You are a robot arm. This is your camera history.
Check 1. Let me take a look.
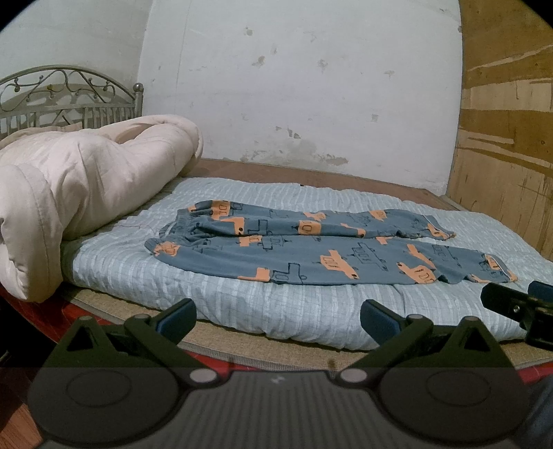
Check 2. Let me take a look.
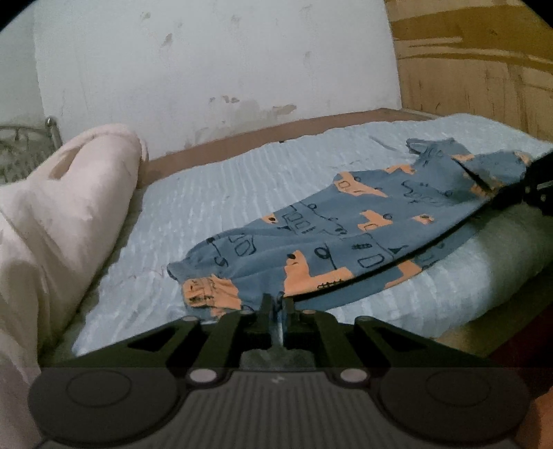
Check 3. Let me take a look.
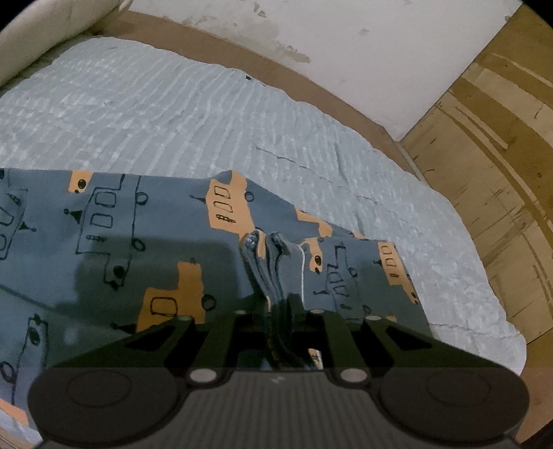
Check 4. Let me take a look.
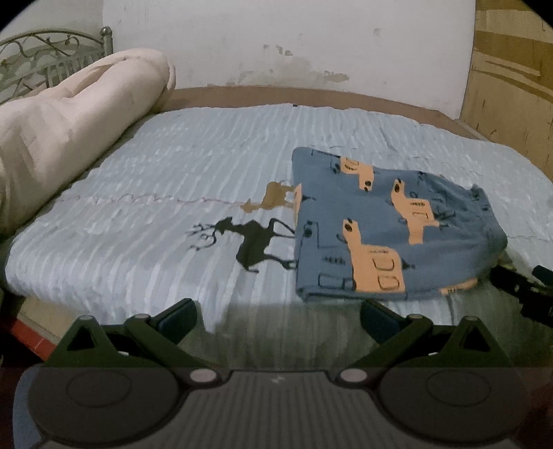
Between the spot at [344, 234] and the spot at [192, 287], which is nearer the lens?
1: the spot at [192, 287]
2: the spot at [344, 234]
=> 1
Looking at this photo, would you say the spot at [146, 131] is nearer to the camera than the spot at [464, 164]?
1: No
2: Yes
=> 1
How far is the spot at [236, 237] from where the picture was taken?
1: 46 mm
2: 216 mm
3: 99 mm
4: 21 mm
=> 2
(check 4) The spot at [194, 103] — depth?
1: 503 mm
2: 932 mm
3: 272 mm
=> 2
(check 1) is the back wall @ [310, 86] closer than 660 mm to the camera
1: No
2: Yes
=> 1
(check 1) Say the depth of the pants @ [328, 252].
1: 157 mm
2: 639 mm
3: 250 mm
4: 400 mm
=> 4
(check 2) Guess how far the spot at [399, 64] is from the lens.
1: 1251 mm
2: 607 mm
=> 1
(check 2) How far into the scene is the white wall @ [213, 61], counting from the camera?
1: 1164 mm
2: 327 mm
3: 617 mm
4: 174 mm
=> 1
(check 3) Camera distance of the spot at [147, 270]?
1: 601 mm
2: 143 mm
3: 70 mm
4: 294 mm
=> 2
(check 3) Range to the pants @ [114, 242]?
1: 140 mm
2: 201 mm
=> 1
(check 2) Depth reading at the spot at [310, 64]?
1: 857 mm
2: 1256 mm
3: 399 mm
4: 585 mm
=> 2
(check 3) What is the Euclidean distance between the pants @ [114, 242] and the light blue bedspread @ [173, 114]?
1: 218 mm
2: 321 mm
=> 1
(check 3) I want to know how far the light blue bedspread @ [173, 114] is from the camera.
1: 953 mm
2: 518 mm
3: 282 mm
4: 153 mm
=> 3
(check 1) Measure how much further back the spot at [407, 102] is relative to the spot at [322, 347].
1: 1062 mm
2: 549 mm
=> 1
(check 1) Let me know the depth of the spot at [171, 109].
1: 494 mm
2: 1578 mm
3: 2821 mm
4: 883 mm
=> 2
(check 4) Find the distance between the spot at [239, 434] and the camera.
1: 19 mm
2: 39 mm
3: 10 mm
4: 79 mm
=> 2
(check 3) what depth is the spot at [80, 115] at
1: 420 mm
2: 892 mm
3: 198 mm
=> 3
